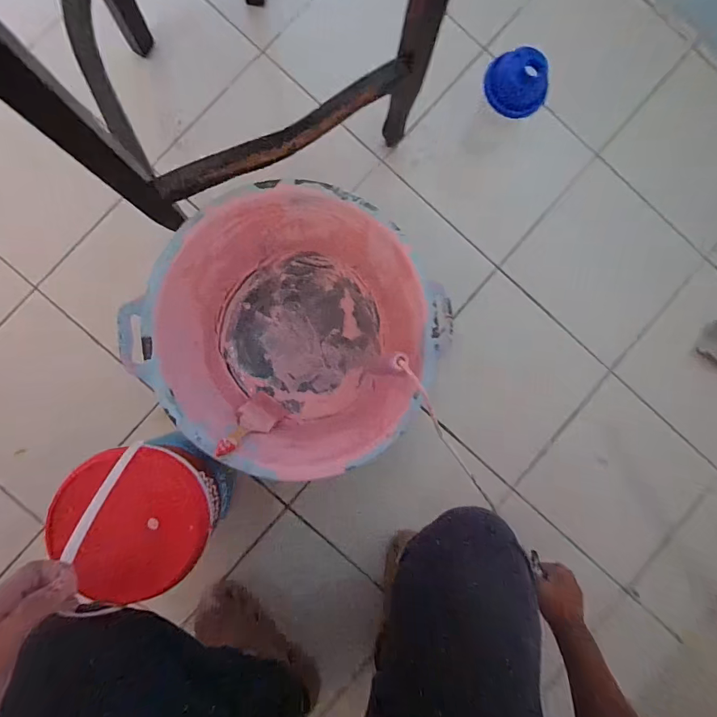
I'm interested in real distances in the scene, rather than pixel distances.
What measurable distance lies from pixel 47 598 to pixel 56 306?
0.602 meters

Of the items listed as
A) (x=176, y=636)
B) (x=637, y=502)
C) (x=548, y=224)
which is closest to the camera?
(x=176, y=636)

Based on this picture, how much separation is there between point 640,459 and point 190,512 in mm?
936

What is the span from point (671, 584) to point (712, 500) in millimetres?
201

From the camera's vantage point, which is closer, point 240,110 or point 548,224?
point 240,110

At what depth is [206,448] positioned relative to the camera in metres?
0.543

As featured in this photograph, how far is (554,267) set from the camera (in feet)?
3.517

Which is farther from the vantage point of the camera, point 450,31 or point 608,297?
point 608,297

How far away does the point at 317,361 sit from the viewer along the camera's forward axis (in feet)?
2.378

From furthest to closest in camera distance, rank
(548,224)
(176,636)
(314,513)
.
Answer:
(548,224)
(314,513)
(176,636)

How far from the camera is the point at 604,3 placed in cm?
76.2

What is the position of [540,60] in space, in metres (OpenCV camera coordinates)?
(0.261, -0.426, 0.554)

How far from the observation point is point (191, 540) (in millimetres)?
473

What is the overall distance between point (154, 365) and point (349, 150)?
1.641 ft

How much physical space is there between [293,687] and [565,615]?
46.1cm

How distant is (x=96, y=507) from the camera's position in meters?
0.399

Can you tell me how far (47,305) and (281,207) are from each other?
1.592 feet

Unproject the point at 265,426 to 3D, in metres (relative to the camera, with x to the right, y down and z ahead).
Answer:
(-0.153, 0.111, 0.636)

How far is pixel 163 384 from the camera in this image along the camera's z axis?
21.52 inches

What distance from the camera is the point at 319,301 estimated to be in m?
0.722

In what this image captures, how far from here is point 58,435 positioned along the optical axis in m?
0.755

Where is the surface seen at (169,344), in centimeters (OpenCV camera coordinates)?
(-28.1, -2.1, 57.5)

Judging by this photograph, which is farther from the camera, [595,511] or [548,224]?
[548,224]
